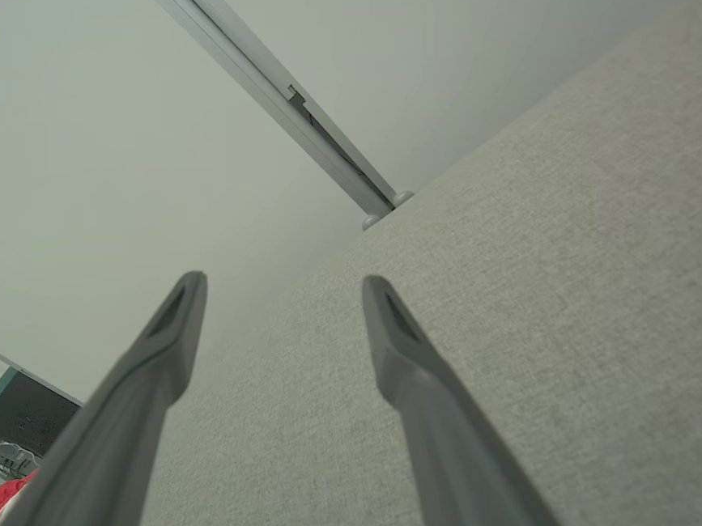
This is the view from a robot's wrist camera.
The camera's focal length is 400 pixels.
The point at <297, 504> is it farther from camera than the point at <34, 79>?
No.

Which lies at a shorter distance from the camera: the point at <134, 419> or the point at <495, 289>?
The point at <134, 419>.

What's the camera-distance offset of the point at <264, 232> beyond the point at <212, 74>? In cm, please.
15.6 centimetres.

For the log: distance between the point at <297, 504> and the point at <34, 79>? In cm, please.
72.6 centimetres.

Camera-to-point at <665, 200> range? In cm, please.
21.6 centimetres.

How far apart are the point at <212, 74> and the point at <264, 232> in real space, point to point? In cm, please.
28.3 centimetres.

